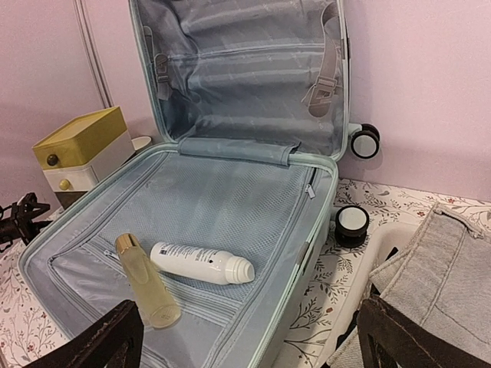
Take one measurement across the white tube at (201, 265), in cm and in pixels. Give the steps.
Actual span ≈ 4.0 cm
Opposite edges: (200, 280), (204, 249)
Span in pixels = √((204 − 200)² + (280 − 249)²) = 31 px
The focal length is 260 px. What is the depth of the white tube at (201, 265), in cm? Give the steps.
Distance = focal length × actual span / span in pixels = 260 × 4.0 / 31 = 33.5 cm
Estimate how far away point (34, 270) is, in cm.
31.2
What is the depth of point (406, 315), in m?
0.147
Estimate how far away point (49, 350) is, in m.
0.284
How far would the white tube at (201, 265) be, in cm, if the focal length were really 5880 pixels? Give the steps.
Distance = focal length × actual span / span in pixels = 5880 × 4.0 / 31 = 758.7 cm
